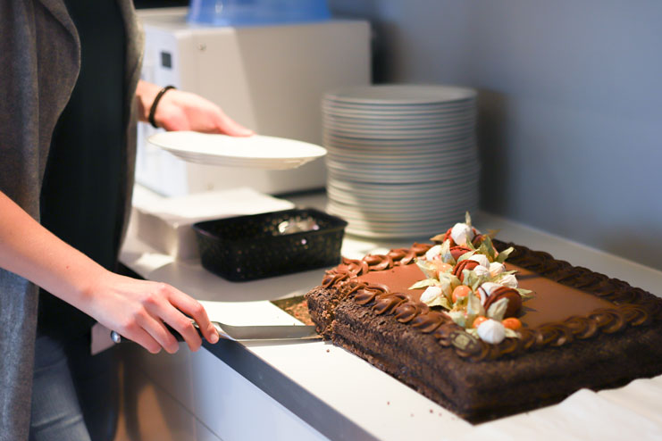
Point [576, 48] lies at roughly 162.9 centimetres from the camera.
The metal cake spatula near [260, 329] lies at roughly 135.2 centimetres from the camera.
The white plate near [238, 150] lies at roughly 151.2 centimetres from the camera.
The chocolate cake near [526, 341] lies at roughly 122.4 centimetres from the camera.
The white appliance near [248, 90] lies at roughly 185.6 centimetres from the camera.
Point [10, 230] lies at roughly 128.6 centimetres from the camera.
